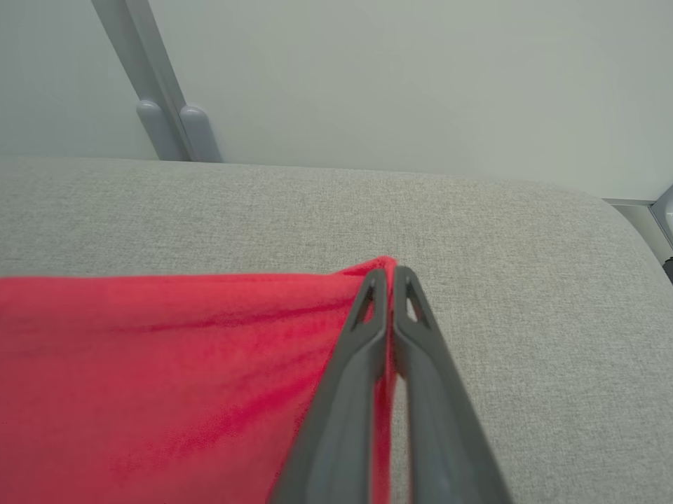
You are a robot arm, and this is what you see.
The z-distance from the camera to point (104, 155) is 26.2 in.
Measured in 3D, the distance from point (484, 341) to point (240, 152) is 21.8 in.
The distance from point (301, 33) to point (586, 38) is 15.6 in.
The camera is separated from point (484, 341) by 8.2 in.
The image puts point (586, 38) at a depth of 17.1 in.
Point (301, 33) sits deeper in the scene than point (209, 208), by 7.6 in.
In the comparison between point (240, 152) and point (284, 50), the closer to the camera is point (284, 50).
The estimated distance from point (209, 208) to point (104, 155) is 20.9 in.
